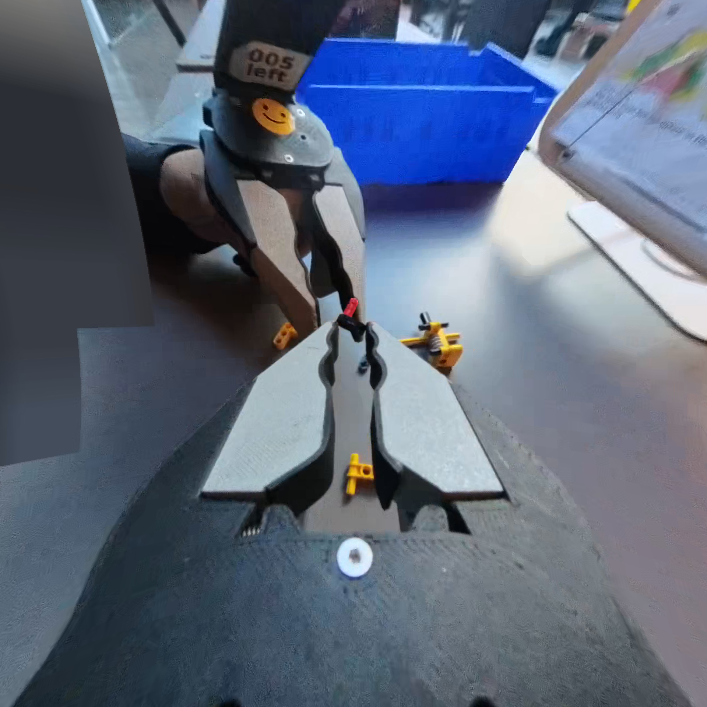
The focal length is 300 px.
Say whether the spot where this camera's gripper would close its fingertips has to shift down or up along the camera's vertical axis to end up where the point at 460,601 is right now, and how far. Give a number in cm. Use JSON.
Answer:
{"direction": "down", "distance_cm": 5.2}

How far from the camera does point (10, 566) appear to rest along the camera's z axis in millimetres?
149

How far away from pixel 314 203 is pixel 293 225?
2.5 centimetres

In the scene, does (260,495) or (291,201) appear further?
(291,201)

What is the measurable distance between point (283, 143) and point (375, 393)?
0.169 m

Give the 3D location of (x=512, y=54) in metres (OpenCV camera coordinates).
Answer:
(0.620, -1.165, 1.155)

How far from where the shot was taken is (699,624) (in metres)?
0.151

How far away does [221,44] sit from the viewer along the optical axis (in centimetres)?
15.8

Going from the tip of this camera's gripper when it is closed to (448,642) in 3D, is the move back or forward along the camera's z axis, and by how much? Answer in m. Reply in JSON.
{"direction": "back", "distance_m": 0.112}

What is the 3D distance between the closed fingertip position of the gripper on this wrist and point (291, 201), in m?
0.109

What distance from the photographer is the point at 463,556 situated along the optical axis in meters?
0.050

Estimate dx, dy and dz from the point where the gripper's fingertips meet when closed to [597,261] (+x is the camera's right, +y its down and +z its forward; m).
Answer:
(0.265, -0.085, 0.169)

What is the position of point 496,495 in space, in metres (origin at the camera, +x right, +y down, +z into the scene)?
(0.031, 0.031, 0.064)

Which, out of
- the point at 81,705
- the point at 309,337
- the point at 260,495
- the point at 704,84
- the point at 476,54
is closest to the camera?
the point at 81,705

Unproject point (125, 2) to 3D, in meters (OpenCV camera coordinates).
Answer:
(-3.030, -4.661, 3.933)

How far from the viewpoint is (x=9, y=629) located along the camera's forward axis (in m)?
0.136

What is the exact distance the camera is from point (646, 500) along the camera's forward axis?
0.184 metres

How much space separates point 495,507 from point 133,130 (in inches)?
129.86

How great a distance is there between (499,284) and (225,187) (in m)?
0.253

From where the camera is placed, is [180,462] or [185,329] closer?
[180,462]

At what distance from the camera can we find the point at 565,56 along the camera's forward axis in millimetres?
3812

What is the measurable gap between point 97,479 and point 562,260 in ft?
1.443

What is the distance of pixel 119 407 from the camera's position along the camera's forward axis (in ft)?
0.659

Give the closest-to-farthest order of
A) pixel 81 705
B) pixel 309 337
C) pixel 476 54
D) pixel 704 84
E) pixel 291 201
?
pixel 81 705 < pixel 309 337 < pixel 291 201 < pixel 704 84 < pixel 476 54

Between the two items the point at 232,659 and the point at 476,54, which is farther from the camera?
the point at 476,54

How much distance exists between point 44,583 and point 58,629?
2.3 centimetres

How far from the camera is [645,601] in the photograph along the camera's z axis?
0.155 meters
